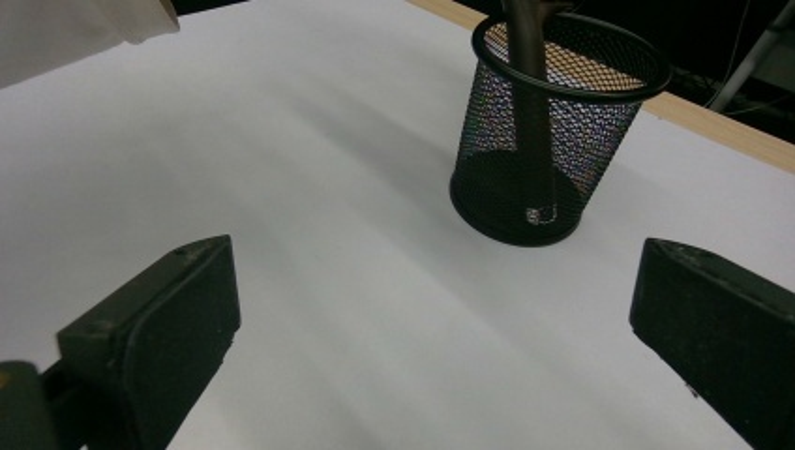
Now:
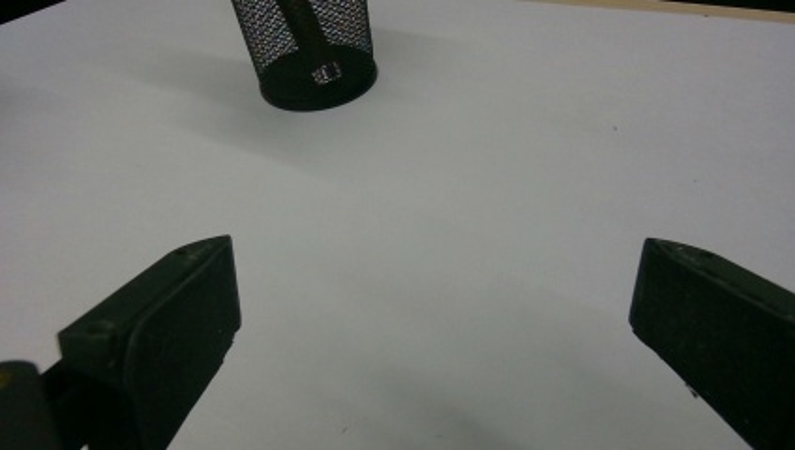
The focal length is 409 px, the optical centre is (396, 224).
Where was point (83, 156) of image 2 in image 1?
[261, 222]
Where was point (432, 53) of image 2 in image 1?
[641, 199]
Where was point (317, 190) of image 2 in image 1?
[520, 372]
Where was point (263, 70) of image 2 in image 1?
[472, 187]
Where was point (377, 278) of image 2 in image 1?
out of view
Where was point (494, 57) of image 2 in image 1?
[716, 230]
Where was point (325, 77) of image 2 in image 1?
[537, 219]
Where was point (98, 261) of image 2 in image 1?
[276, 390]
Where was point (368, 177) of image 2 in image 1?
[578, 372]
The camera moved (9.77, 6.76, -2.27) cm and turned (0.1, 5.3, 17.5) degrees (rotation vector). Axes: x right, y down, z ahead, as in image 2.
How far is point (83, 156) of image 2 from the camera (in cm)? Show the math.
Match in image 1: (261, 222)
Lens distortion: small
Corrected for the turn = (261, 222) rotated by (-0.1, -5.3, -17.5) degrees = (224, 271)
Parallax in x = 224 - 83 = 141 px
Pixels from centre = 224 - 396 = -172 px
Depth = (focal length * move right - pixels from centre * move ahead) / parallax = (409 * 9.77 - (-172) * (-2.27)) / 141 = (3995.93 - 390.44) / 141 = 3605.49 / 141 = 25.6 cm
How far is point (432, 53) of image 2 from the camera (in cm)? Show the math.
Match in image 1: (641, 199)
Lens distortion: small
Corrected for the turn = (641, 199) rotated by (-0.1, -5.3, -17.5) degrees = (575, 137)
Parallax in x = 575 - 432 = 143 px
Pixels from centre = 575 - 396 = 179 px
Depth = (focal length * move right - pixels from centre * move ahead) / parallax = (409 * 9.77 - 179 * (-2.27)) / 143 = (3995.93 - (-406.33)) / 143 = 4402.26 / 143 = 30.8 cm
